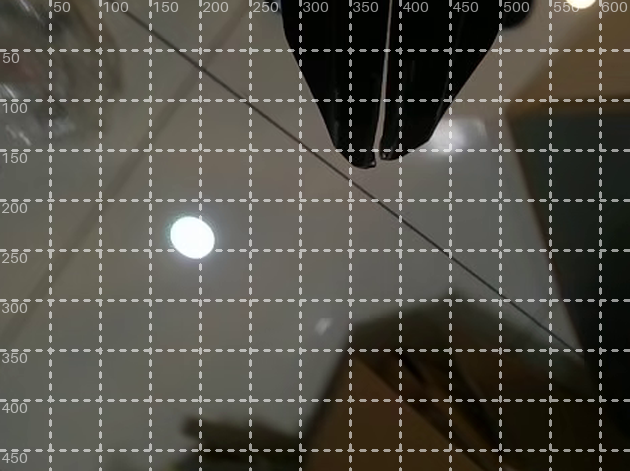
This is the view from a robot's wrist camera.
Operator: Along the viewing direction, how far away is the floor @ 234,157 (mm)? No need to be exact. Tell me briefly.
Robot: I'd say 691 mm.
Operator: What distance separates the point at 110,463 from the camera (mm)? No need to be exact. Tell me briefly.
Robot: I'd estimate 816 mm.
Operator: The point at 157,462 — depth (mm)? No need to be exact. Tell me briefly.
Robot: The point at 157,462 sits about 830 mm away.
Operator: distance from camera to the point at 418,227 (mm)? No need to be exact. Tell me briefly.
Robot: 771 mm.
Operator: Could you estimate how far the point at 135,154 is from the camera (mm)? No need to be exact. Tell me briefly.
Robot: 668 mm, roughly.
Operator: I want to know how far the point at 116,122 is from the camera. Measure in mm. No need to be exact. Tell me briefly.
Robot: I'd estimate 653 mm.
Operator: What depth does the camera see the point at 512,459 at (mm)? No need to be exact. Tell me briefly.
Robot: Close to 505 mm.
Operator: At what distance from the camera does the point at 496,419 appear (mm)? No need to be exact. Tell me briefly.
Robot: It's roughly 579 mm from the lens.
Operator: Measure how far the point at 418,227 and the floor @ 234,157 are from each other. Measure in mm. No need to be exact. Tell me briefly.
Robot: About 281 mm.
